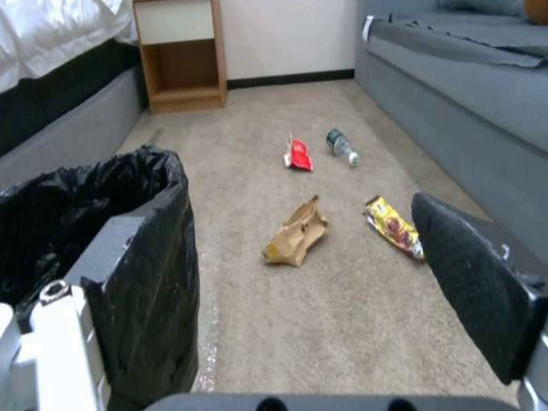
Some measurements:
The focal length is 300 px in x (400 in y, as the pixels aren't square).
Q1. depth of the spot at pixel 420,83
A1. 1.06 m

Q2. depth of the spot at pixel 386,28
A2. 1.31 m

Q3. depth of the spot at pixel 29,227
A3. 0.41 m

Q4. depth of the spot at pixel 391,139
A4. 1.20 m

